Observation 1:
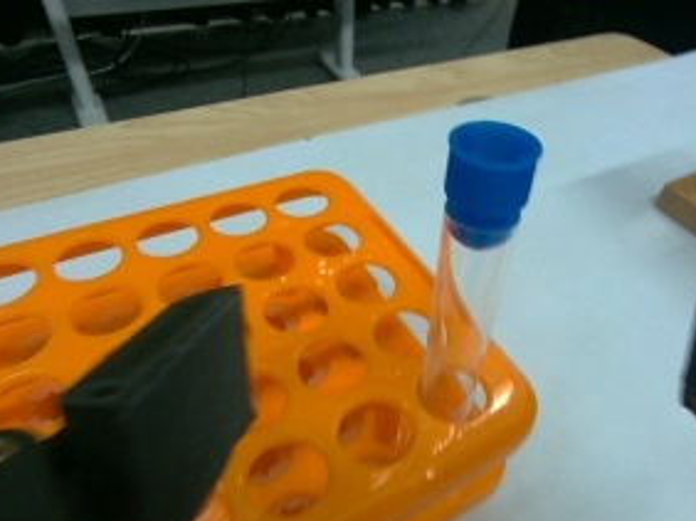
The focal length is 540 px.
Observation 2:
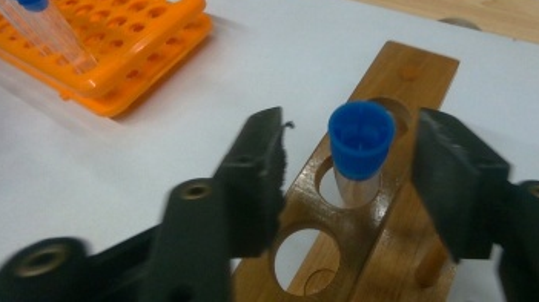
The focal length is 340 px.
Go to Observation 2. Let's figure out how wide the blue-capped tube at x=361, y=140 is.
about 1.4 cm
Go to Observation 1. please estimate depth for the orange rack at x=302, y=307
about 15.4 cm
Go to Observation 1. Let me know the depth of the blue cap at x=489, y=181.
about 9.0 cm
